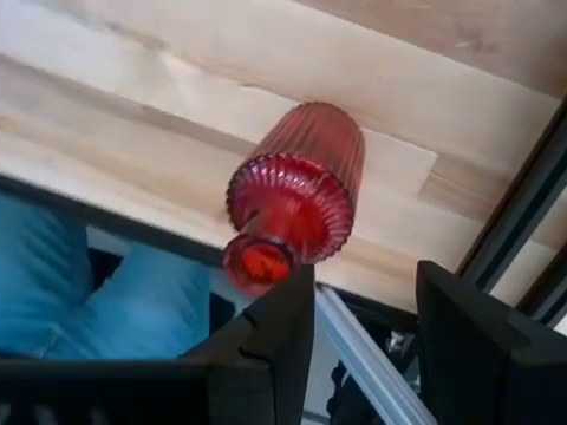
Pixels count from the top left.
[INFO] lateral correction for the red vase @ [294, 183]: left
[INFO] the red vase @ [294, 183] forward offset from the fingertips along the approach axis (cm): 6.3
